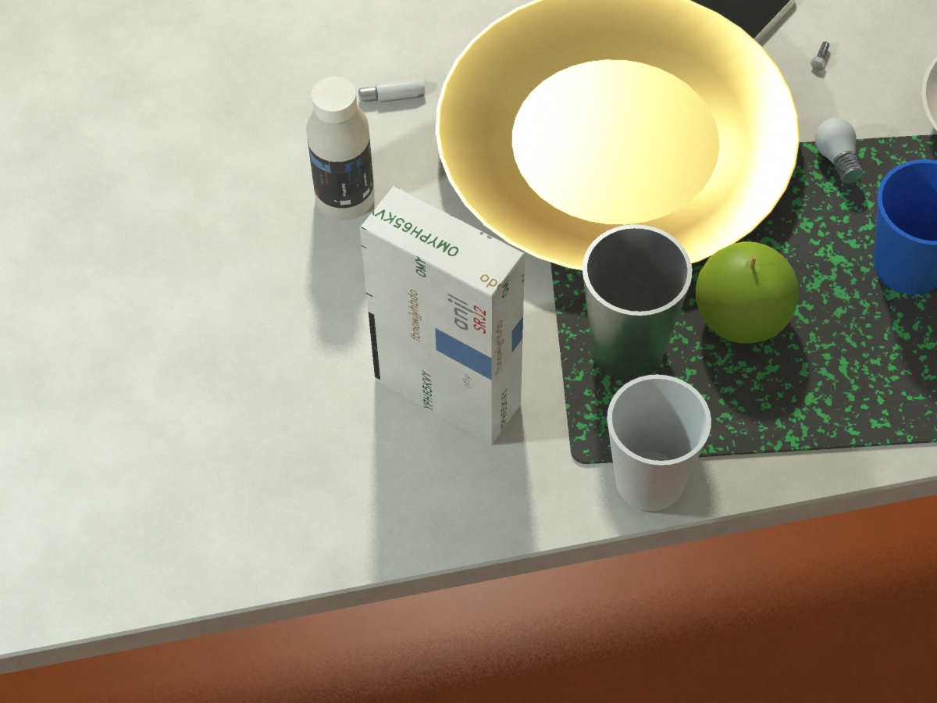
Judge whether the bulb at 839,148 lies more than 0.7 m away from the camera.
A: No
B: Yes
B

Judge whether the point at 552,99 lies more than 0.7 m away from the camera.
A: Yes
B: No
A

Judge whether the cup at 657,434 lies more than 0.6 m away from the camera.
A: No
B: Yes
B

